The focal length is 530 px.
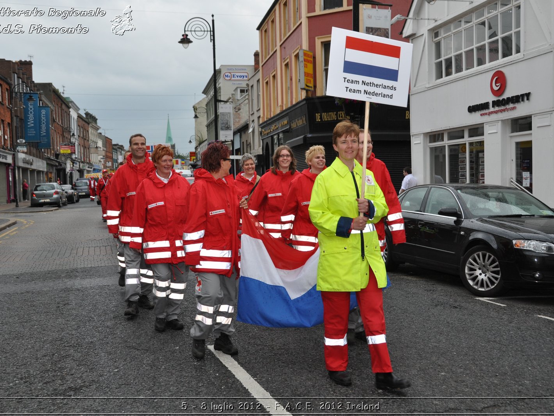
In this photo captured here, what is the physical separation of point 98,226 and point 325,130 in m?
11.5

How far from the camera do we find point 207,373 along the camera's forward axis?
441cm

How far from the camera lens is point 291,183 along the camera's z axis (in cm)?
598

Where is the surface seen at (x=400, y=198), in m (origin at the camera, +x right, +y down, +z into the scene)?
(2.22, -0.17, 9.51)

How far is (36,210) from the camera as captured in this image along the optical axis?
31894 mm

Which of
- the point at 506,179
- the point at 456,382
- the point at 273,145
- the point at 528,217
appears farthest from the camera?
the point at 273,145

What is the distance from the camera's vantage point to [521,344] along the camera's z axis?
506 centimetres

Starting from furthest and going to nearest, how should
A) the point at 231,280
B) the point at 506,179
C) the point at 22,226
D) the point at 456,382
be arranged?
the point at 22,226 > the point at 506,179 > the point at 231,280 > the point at 456,382

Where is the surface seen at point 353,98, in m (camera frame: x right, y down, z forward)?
(0.63, -0.91, 4.41)

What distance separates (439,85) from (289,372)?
51.1ft

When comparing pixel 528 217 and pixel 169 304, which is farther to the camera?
pixel 528 217

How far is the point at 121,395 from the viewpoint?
13.1ft

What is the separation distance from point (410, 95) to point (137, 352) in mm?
17594

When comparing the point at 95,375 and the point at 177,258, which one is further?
the point at 177,258

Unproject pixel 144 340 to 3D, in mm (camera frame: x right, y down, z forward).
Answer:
(-1348, 1345, 5421)

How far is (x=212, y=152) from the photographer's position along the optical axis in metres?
5.04

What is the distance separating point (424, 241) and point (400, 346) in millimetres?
3644

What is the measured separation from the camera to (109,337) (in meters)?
5.54

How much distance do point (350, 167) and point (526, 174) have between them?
11.7 m

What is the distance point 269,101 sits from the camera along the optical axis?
3482 cm

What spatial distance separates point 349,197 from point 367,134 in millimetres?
559

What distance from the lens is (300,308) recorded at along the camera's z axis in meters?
4.86

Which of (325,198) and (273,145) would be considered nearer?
(325,198)
